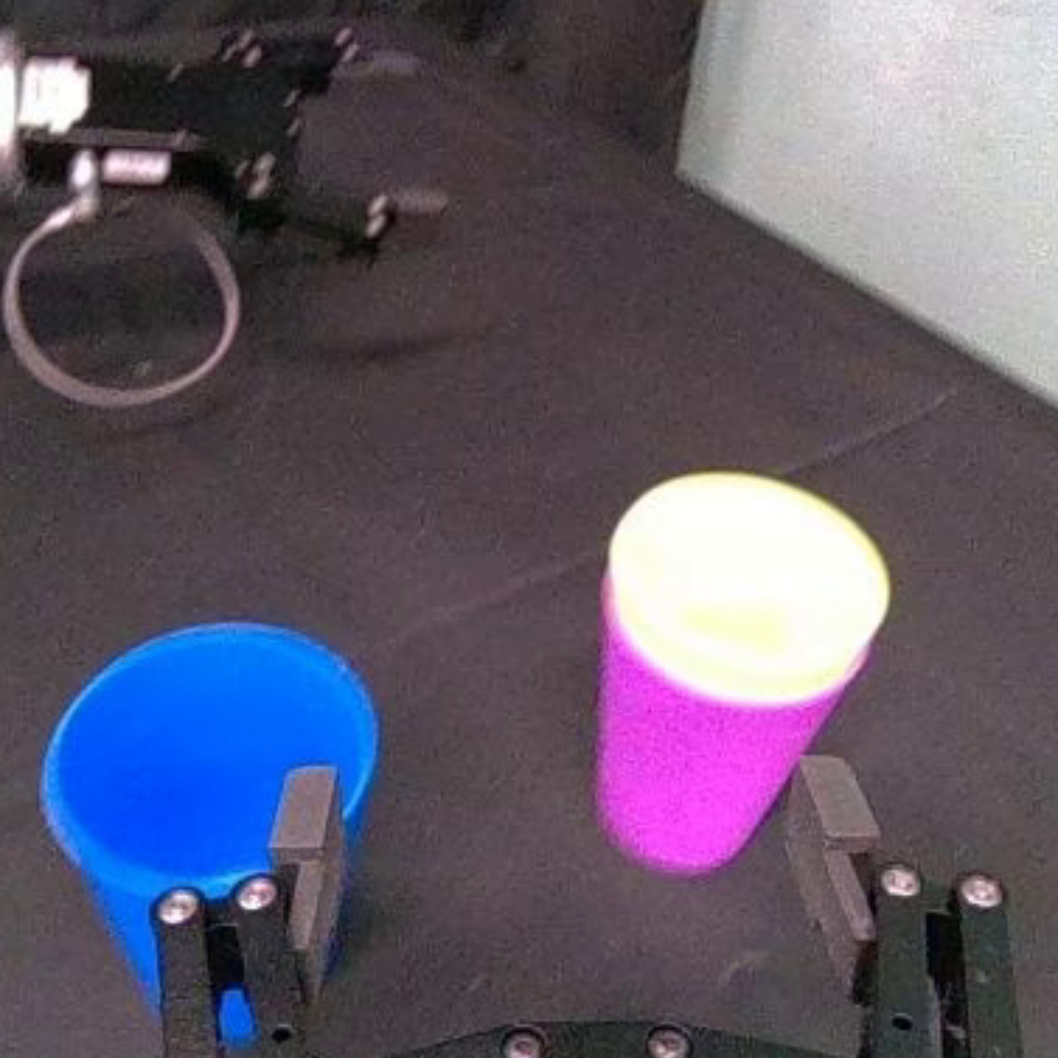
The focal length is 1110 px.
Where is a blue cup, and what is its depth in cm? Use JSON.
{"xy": [169, 759], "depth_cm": 25.3}
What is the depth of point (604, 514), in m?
0.414
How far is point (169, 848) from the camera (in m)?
0.258
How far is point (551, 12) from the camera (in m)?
0.940
